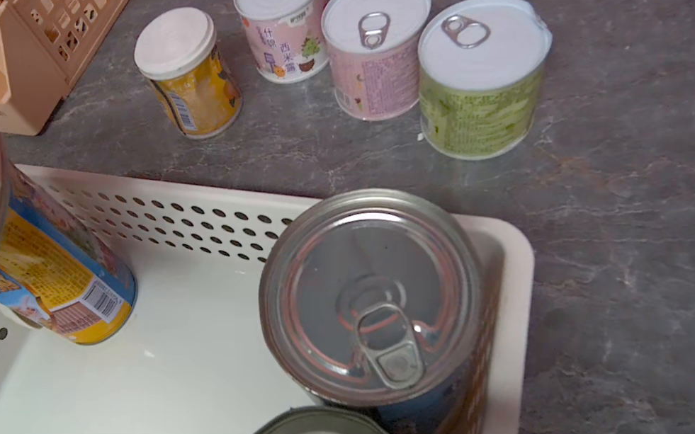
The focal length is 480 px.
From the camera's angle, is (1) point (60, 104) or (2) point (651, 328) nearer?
(2) point (651, 328)

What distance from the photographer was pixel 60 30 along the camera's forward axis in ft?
1.507

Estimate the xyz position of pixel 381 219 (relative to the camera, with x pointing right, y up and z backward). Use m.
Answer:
(0.012, -0.001, -0.203)

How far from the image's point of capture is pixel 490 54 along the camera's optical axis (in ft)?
1.036

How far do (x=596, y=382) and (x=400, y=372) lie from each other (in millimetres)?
147

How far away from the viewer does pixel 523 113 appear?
0.330m

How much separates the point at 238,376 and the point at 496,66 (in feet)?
0.772

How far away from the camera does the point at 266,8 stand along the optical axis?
386 mm

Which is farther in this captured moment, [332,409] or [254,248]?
[254,248]

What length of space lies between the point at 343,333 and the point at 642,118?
27.0 centimetres

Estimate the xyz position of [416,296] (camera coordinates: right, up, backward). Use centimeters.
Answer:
(2.5, -2.9, -18.5)

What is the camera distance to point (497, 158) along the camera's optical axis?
0.351 metres

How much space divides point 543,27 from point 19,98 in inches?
17.18

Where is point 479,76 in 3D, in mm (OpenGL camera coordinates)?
(75, 77, -309)

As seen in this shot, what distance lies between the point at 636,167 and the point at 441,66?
5.24 inches

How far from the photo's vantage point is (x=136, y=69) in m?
0.476

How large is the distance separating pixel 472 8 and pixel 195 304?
0.850ft

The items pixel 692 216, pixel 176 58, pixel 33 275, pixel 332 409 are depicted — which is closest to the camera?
pixel 332 409

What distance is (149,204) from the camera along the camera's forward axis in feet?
0.941

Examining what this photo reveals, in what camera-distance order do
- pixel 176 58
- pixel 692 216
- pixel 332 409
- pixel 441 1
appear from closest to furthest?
pixel 332 409
pixel 692 216
pixel 176 58
pixel 441 1

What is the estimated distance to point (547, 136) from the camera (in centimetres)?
35.2

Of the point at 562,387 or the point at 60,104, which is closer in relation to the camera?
the point at 562,387

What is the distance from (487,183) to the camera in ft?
1.118
